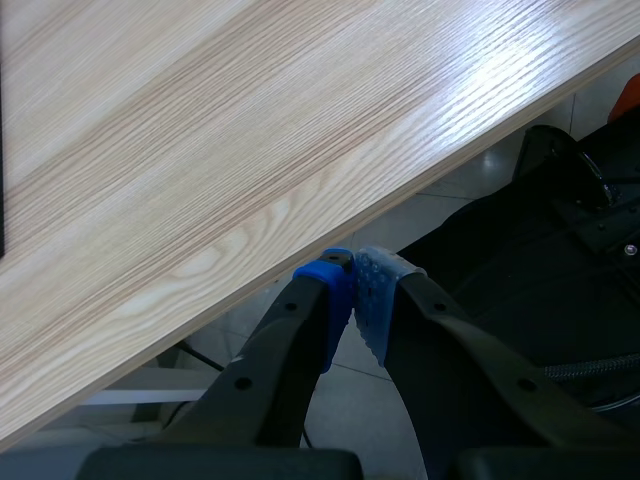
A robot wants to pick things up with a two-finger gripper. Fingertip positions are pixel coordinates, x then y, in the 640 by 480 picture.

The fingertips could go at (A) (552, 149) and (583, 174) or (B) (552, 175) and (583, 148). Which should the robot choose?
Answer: B

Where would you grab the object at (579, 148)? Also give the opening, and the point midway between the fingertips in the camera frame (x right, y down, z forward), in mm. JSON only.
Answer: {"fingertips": [[549, 177], [587, 145]], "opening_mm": 47, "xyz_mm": [243, -85, 386]}

